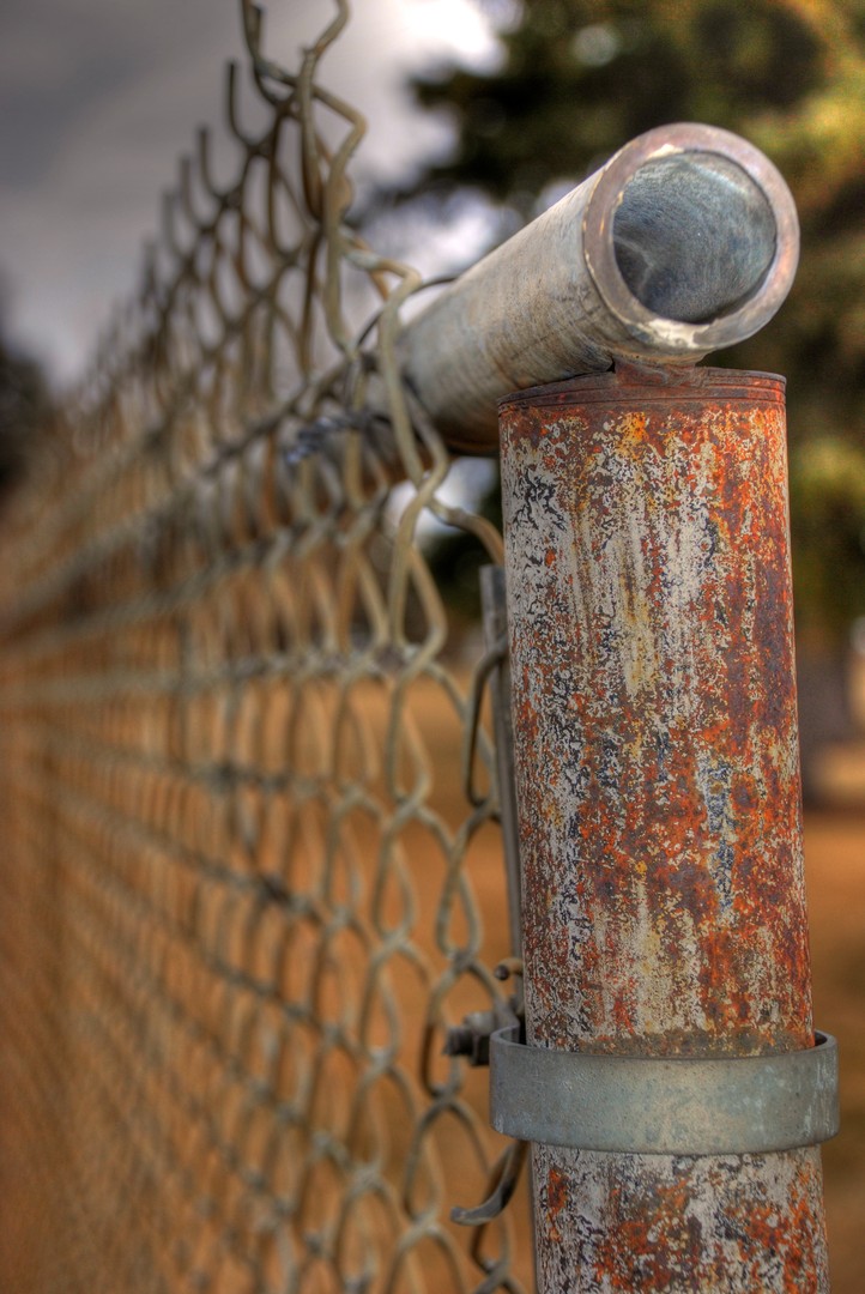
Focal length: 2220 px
Give me the range from the camera to the metal pipe end. Report lengths in mm. Reply in plain English. The camera is 421 mm from the metal pipe end.
Distance of the spot at pixel 754,454 from the lens? Report lengths in mm. Reply in plain English. The depth is 422 mm.
How far off is the hollow pipe opening located at 694,237 from the metal band clamp located at 664,1099? Report lengths in mm. Reply in plain English. 162 mm or so.
Find the distance between the hollow pipe opening and the camera. Report lengths in mm. Reply in plain English. Estimated at 421 mm.
distance camera the metal band clamp
Report lengths in mm. Reply in plain English. Approximately 414 mm.
